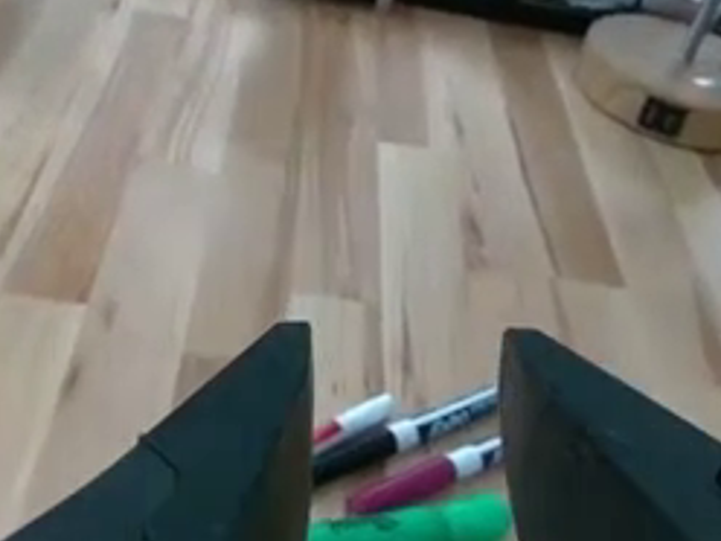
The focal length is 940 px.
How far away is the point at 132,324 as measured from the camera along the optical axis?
0.41m

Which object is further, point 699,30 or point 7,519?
point 699,30

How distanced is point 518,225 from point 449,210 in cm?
4.0

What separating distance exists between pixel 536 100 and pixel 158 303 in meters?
0.33

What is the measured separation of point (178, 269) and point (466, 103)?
0.858 ft

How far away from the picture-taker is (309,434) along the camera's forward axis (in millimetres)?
93

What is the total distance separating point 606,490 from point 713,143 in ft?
1.99

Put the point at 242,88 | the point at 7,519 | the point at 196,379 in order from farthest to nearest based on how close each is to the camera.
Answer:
the point at 242,88 > the point at 196,379 > the point at 7,519

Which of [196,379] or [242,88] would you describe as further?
[242,88]

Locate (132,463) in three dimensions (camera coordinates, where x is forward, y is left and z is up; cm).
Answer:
(7.2, 1.7, -1.4)

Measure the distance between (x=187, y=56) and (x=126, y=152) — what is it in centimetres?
11.7

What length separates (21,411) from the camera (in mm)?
363

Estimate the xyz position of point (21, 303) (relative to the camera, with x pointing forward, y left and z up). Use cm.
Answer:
(40.5, 14.7, -1.4)

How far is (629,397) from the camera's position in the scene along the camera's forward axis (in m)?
0.09

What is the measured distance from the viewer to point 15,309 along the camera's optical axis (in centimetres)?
40.1

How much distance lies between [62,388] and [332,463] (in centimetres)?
11.2

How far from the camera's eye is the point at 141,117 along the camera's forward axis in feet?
1.74

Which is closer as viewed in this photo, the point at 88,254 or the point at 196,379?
the point at 196,379

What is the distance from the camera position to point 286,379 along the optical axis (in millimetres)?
90

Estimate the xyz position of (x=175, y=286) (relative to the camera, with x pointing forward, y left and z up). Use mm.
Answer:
(433, 85, -7)

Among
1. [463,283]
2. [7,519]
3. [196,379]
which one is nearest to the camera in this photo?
[7,519]

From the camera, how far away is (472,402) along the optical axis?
0.41m

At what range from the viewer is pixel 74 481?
13.59 inches
